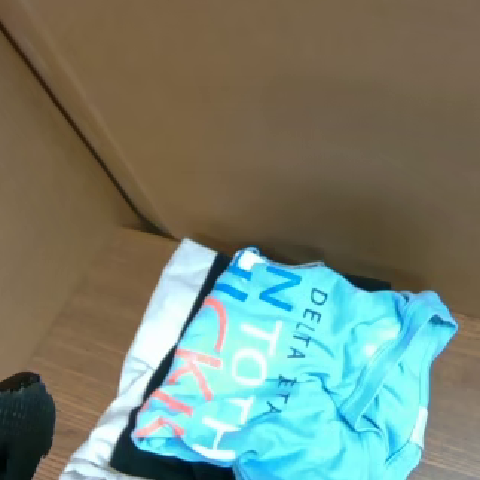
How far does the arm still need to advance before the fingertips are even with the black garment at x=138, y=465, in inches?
7.8
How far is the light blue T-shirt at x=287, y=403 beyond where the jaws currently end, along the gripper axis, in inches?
8.2
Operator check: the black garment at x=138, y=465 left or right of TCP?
left
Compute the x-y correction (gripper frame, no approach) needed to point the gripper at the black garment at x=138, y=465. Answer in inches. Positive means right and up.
-4.5, -10.9
